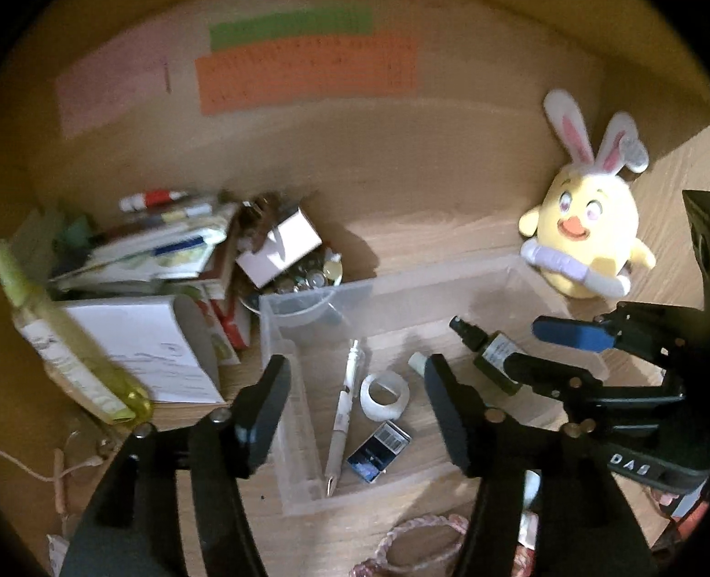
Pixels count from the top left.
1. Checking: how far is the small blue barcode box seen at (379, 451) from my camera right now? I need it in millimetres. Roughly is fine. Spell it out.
One hundred eighty-eight millimetres
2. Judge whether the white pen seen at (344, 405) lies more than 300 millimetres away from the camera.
No
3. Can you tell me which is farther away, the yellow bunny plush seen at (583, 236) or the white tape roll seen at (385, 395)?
The yellow bunny plush
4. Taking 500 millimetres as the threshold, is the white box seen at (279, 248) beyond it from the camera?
No
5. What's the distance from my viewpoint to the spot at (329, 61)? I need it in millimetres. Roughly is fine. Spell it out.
One hundred ninety-one millimetres
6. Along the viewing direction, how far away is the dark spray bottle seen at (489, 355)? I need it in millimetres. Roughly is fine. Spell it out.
Two hundred nineteen millimetres
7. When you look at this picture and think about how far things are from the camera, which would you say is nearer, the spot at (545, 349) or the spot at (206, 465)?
The spot at (206, 465)
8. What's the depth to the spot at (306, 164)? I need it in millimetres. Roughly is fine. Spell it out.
Two hundred fifty-eight millimetres
